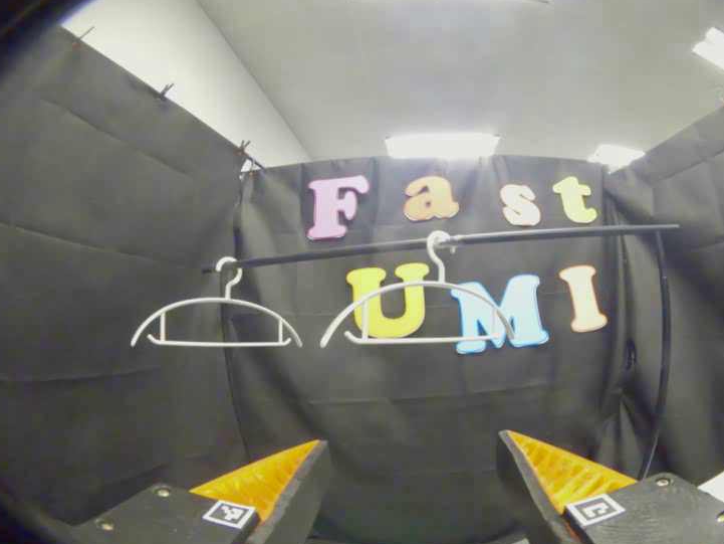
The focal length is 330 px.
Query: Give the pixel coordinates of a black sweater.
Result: no black sweater in this image
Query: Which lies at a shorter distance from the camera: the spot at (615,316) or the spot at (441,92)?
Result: the spot at (615,316)
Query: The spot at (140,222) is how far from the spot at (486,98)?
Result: 2.775m
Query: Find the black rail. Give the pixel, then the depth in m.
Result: (452,240), 0.541m
